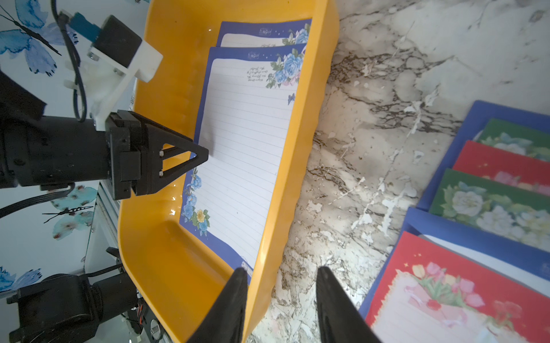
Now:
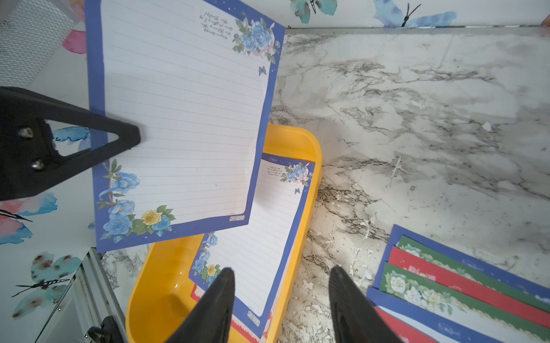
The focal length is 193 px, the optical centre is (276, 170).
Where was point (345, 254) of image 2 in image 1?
[373, 161]
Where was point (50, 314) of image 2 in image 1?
[88, 235]
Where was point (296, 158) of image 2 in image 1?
[295, 17]
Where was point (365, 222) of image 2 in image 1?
[414, 106]
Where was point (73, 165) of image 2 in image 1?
moved
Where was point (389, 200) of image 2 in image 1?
[472, 55]
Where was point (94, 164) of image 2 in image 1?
moved
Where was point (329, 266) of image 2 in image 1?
[346, 180]
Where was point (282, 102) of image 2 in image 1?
out of view
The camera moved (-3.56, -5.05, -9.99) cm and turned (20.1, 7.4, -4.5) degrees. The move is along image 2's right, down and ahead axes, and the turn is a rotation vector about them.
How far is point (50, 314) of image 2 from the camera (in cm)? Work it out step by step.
Match in image 1: (88, 235)
Lens distortion: small, but non-square pixels can throw off triangulation
Depth by eye ≈ 48.6 cm
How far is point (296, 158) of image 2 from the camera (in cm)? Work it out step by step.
Match in image 1: (295, 17)
Lens distortion: small, but non-square pixels can throw off triangulation
Depth by eye ≈ 34.3 cm
